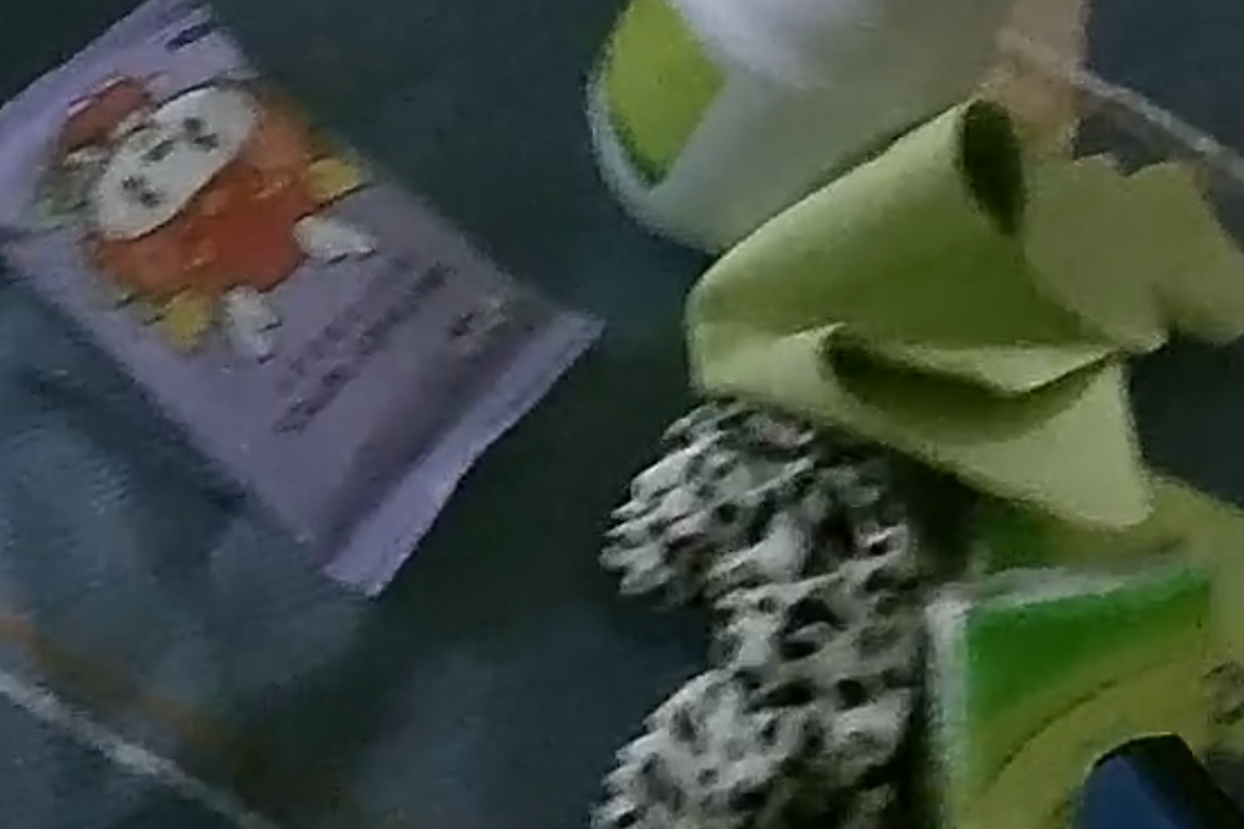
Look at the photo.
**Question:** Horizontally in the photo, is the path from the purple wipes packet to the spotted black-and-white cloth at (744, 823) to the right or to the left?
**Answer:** right

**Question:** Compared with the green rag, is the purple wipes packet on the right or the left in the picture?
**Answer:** left

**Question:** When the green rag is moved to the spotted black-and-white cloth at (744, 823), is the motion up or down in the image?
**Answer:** down

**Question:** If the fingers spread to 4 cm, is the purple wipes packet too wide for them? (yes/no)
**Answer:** yes

